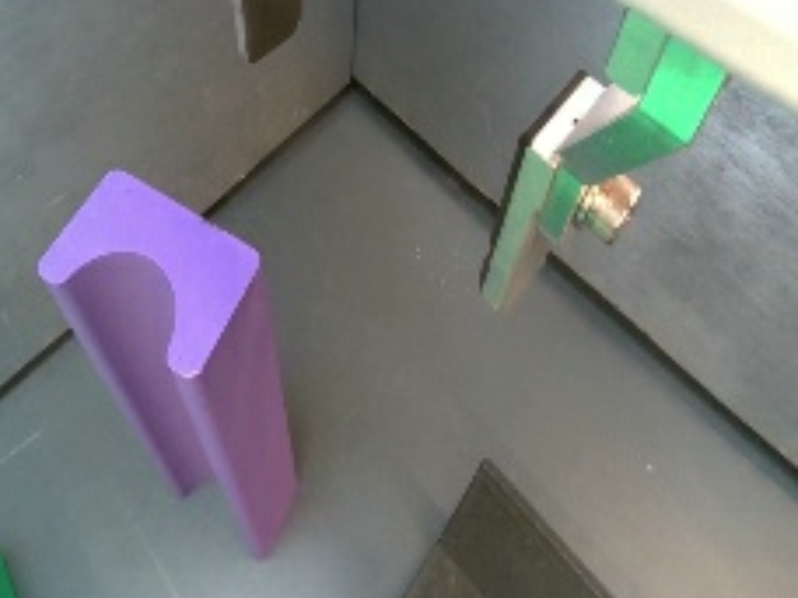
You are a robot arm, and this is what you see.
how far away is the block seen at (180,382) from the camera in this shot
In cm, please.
15.0

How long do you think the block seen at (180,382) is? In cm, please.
14.9

